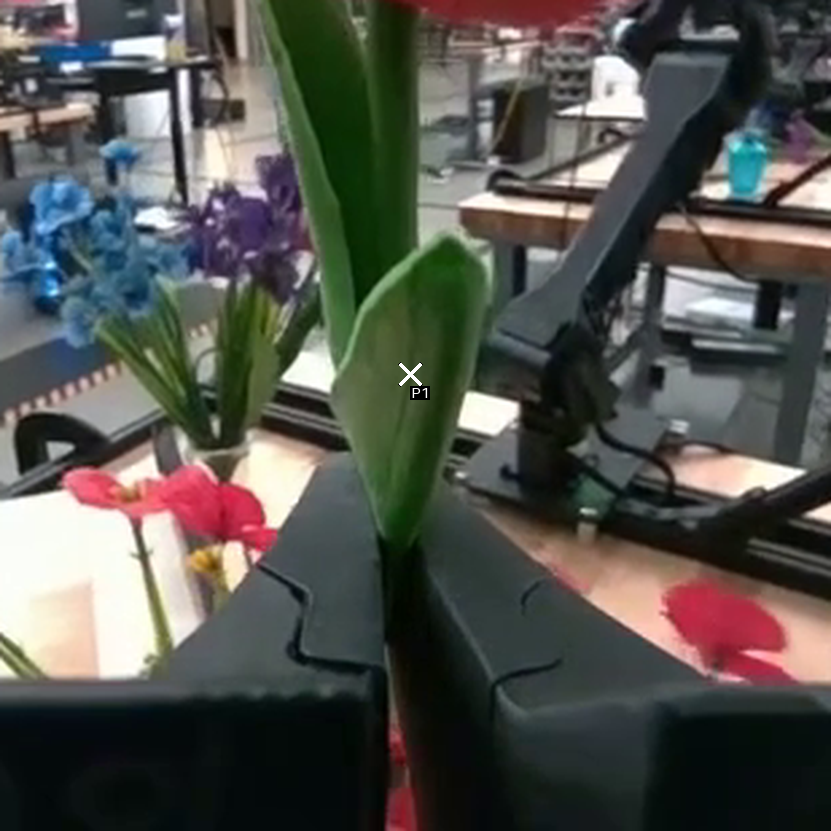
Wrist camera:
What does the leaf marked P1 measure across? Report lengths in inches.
0.5 inches
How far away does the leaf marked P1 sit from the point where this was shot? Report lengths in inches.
3.4 inches
